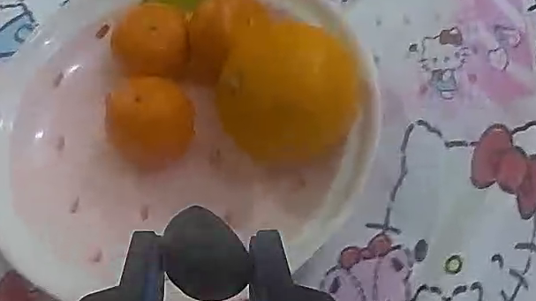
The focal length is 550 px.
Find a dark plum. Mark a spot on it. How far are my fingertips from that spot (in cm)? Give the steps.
Where the fingertips would meet: at (210, 261), depth ≈ 12.9 cm
Dark plum: at (206, 255), depth ≈ 12.1 cm
Forward = object depth − fingertip depth = 12.1 − 12.9 = -0.8 cm
Right of the fingertips ≈ -0.1 cm
Down from the fingertips ≈ -0.4 cm
Total distance = √(forward² + right² + down²) = √((-0.8)² + (-0.1)² + (-0.4)²) = 0.9 cm
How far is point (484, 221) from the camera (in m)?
0.190
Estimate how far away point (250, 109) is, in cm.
21.8
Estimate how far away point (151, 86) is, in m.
0.252
